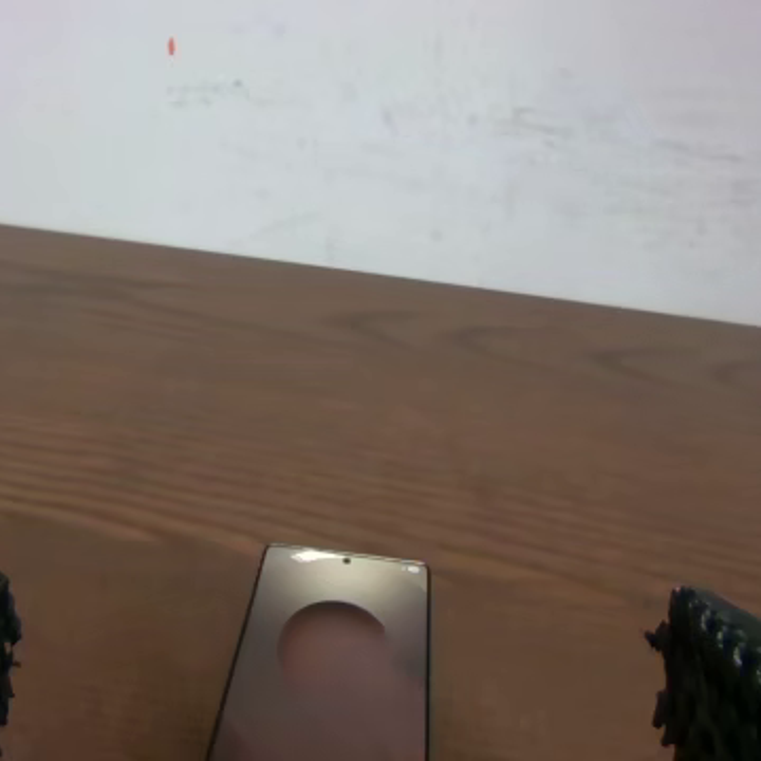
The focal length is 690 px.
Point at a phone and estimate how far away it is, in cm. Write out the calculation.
Location: (330, 673)
Opposite edges: (237, 652), (427, 655)
Size in the image = √((427 - 237)² + (655 - 652)²) = 190 px
Actual size ≈ 7.8 cm
Distance = focal length × actual size / size in the image = 690 × 7.8 / 190 = 28.3 cm
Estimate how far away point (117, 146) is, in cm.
56.6
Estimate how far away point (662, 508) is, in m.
0.380
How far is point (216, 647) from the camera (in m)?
0.278
